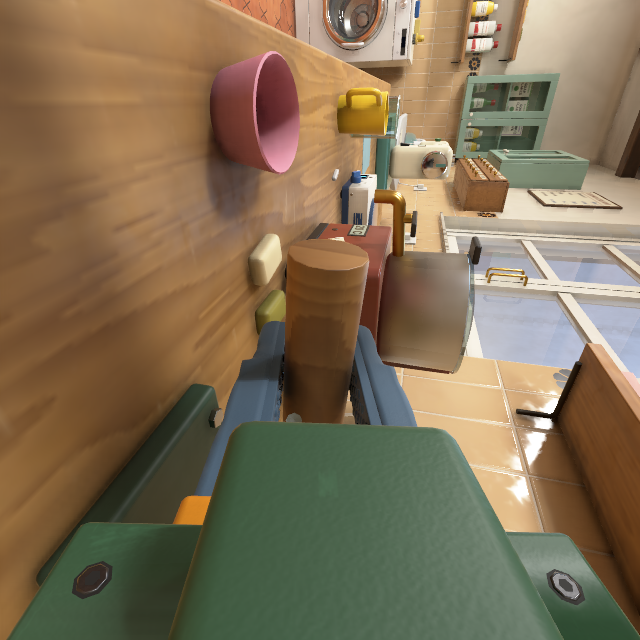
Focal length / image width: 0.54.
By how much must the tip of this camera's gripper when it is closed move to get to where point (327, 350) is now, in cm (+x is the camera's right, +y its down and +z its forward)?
(0.4, 0.1, -5.1)

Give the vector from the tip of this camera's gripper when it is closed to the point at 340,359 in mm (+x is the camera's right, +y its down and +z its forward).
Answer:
(9, 4, -47)

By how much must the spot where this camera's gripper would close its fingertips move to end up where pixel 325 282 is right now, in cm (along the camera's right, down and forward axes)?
(0.3, -2.0, -6.5)

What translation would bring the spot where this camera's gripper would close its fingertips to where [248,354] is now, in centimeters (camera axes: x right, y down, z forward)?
(-6.9, 2.5, 18.4)

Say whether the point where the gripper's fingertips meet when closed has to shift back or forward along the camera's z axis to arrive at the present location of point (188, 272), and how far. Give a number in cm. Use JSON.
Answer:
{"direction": "forward", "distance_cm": 7.1}

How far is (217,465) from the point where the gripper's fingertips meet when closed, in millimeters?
92

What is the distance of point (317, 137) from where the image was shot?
0.506 m

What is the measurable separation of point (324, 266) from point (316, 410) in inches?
2.23

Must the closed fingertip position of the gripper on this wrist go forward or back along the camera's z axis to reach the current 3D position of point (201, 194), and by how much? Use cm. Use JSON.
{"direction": "forward", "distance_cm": 7.6}

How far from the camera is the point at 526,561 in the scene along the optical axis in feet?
0.182

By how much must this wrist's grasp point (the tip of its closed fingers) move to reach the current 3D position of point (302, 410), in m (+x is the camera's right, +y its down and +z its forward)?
(-0.005, 0.025, -0.035)

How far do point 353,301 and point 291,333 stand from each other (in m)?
0.024

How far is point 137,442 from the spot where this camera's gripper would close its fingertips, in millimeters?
128

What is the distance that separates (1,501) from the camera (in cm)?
13.7

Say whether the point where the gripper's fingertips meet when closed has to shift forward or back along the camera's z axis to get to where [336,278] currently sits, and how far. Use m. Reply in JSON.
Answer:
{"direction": "back", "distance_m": 0.065}

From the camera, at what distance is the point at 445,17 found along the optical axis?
9.334ft

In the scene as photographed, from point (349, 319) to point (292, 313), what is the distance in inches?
0.72

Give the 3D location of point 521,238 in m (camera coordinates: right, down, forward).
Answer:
(0.959, -0.388, 1.702)

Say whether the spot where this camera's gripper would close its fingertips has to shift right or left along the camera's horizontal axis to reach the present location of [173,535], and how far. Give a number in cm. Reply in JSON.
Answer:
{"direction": "left", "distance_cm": 2.1}

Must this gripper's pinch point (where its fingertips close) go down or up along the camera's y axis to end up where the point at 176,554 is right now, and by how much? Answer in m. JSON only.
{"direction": "down", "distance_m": 0.026}
